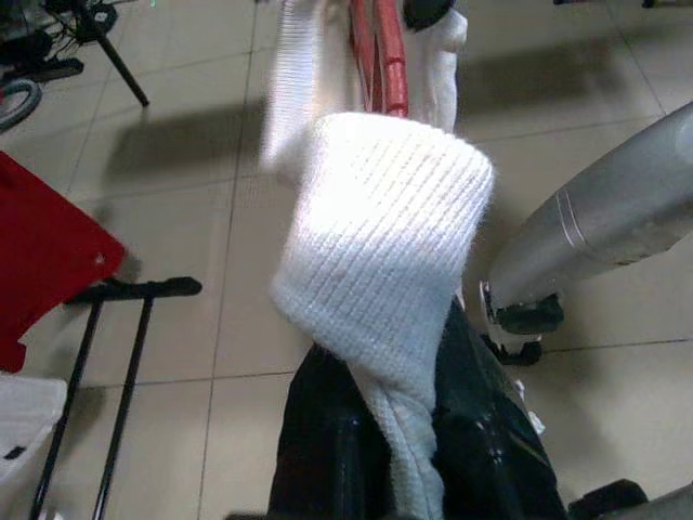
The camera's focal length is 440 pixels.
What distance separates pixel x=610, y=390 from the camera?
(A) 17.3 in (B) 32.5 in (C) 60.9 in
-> (B)
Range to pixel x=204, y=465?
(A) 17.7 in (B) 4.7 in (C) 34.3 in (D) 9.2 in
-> (C)
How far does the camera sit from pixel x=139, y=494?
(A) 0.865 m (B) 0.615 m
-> (A)
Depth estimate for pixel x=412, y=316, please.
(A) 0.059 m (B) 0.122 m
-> (A)
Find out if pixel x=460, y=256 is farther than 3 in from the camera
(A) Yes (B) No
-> (B)
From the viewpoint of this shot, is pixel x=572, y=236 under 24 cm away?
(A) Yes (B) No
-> (B)
